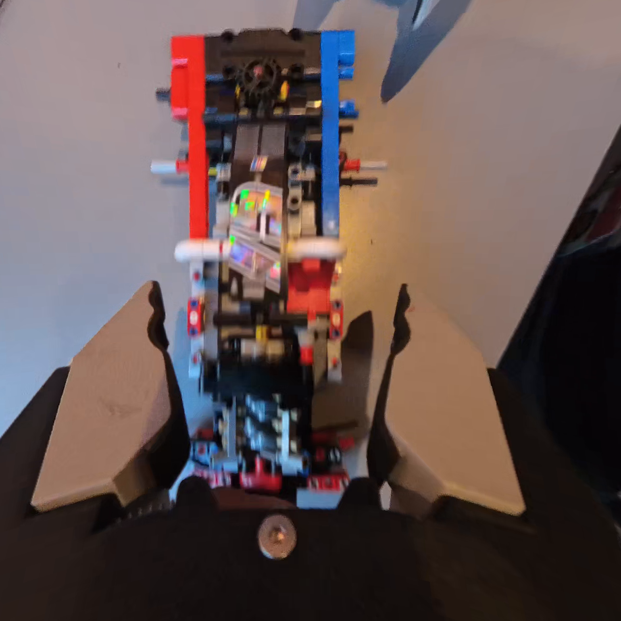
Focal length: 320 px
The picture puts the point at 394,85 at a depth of 0.205 meters.
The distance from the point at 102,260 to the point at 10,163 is 0.087 meters.
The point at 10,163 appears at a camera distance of 0.189 meters.
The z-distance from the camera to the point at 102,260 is 0.193 meters.
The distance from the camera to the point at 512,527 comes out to 0.059 meters.
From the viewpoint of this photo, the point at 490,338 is 0.210 meters away.
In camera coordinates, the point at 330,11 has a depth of 0.203 meters.
